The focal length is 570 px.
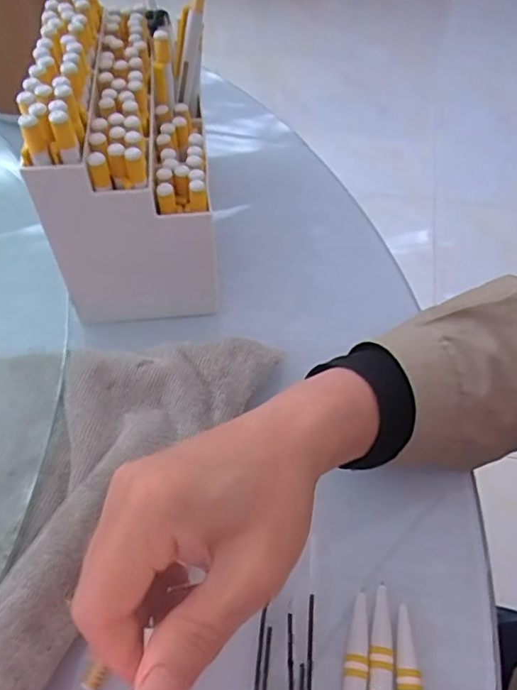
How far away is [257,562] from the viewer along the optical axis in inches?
8.03

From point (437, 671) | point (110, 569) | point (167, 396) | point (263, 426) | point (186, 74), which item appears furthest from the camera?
point (186, 74)

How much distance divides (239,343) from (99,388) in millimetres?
90

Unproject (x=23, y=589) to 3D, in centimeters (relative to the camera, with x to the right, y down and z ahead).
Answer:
(-10.5, 10.9, 25.3)

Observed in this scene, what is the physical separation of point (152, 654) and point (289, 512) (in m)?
0.067

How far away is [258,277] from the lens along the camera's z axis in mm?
433

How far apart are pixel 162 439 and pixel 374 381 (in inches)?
5.01

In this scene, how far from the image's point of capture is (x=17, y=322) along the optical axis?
79.3cm

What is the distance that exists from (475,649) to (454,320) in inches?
6.59

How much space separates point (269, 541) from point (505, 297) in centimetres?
19.8

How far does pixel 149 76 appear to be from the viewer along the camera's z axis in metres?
0.381

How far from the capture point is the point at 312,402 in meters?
0.258

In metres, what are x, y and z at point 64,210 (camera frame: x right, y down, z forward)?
(-0.113, -0.079, 0.327)

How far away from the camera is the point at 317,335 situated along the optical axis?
405 millimetres

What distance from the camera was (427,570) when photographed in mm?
306

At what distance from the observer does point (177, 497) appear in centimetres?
20.0

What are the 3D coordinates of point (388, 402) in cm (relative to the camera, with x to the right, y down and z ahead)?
(6.6, 2.9, 28.9)

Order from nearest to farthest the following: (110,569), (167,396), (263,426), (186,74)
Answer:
(110,569)
(263,426)
(167,396)
(186,74)

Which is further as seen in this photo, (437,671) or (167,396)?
(167,396)

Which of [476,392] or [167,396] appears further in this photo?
[167,396]

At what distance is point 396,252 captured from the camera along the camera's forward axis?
5.727ft

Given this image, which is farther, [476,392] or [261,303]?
[261,303]

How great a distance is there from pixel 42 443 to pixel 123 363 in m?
0.065
